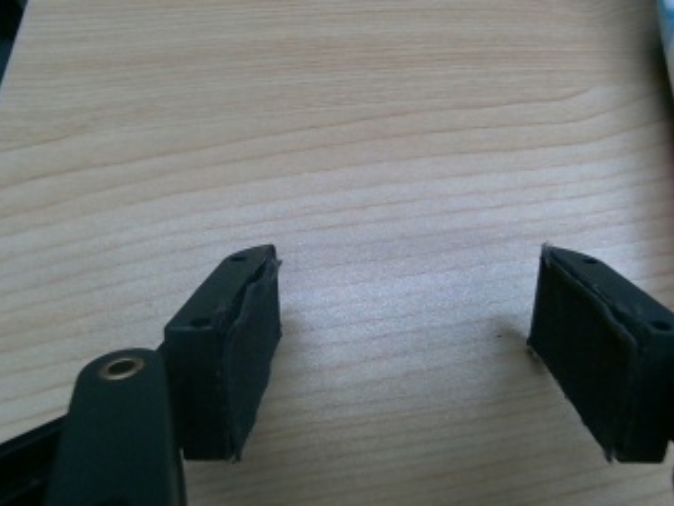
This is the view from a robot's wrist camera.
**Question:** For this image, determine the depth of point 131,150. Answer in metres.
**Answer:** Point 131,150 sits about 0.138 m away.

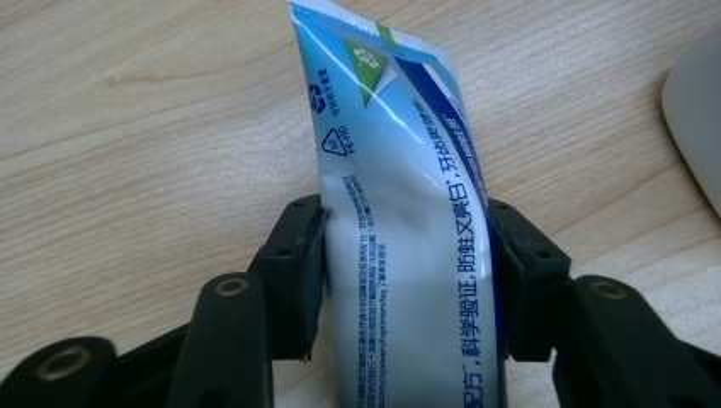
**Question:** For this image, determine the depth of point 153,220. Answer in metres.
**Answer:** Point 153,220 sits about 0.121 m away.

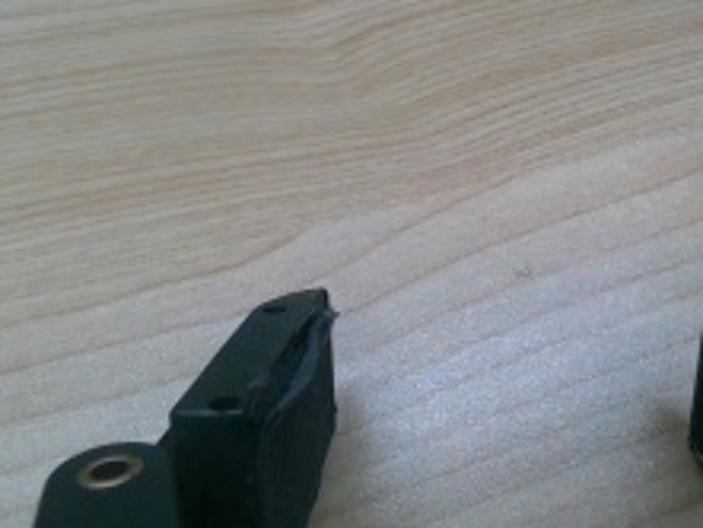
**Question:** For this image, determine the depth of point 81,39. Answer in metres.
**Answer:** Point 81,39 sits about 0.167 m away.

